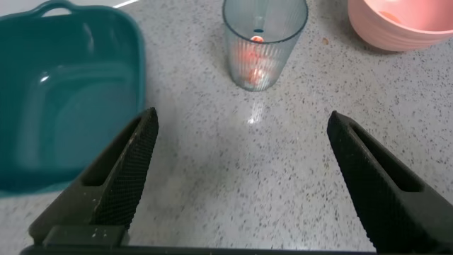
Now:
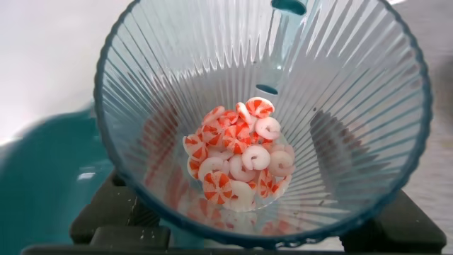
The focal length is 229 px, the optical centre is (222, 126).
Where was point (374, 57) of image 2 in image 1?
out of view
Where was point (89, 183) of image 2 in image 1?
[43, 88]
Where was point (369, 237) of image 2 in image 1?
on the gripper
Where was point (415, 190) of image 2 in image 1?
[301, 71]
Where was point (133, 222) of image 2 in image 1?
on the gripper
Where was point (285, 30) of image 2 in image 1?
out of view
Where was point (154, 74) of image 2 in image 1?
out of view
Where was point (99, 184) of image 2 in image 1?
[52, 88]
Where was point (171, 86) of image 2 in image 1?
out of view
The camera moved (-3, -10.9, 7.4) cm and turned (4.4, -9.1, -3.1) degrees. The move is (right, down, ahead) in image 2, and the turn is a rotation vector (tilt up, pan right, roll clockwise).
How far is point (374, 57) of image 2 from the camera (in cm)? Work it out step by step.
Match in image 1: out of view, so can't triangulate
Depth ≈ 9.9 cm
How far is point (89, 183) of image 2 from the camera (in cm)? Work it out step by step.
Match in image 1: (43, 88)
Lens distortion: small
Without the rotation = (43, 88) rotated by (-4.4, 9.1, 3.1) degrees = (98, 101)
Shift in y = 101 - 183 = -82 px
Pixels from centre = 101 - 126 = -25 px
Depth = (focal length * move down - pixels from centre * move ahead) / shift = (229 * (-10.9) - (-25) * 7.4) / (-82) = (-2496.1 - (-185)) / (-82) = -2311.1 / (-82) = 28.2 cm
